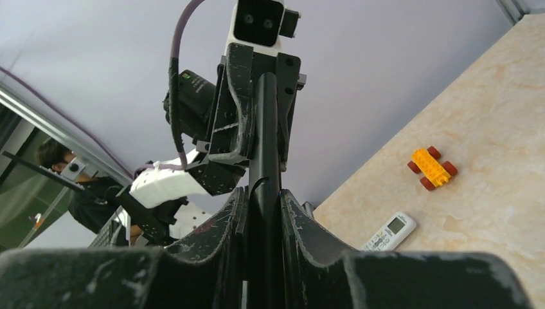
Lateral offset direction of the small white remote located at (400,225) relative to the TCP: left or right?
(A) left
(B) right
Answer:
(B) right
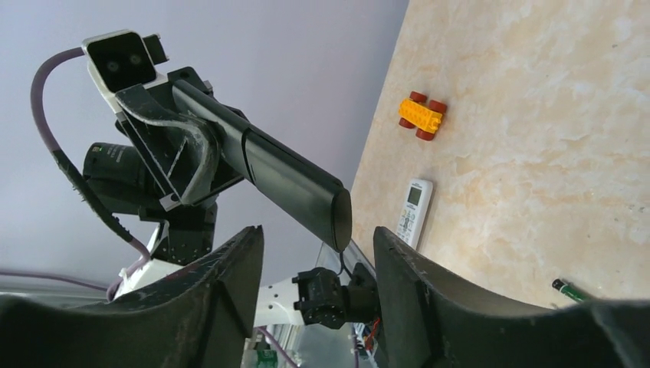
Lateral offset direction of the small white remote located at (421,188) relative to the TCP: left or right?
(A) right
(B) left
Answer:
(A) right
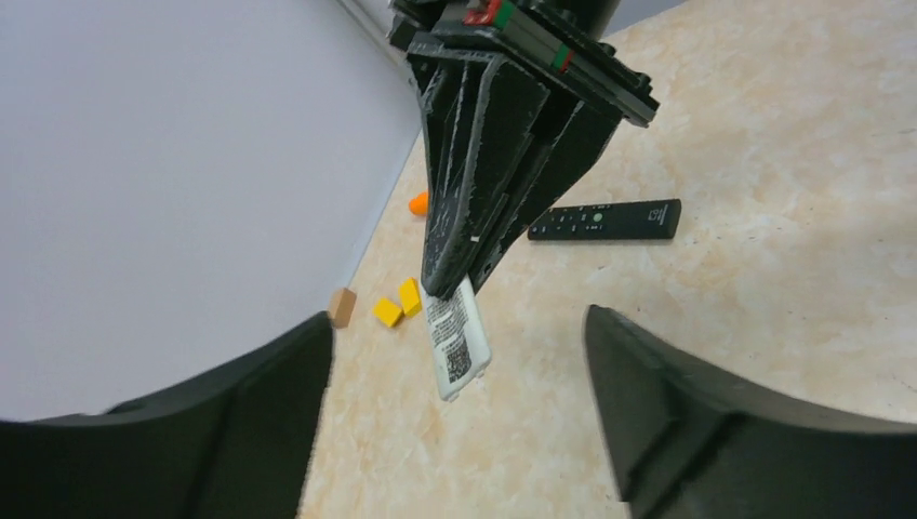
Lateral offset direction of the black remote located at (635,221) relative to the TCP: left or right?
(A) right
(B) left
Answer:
(A) right
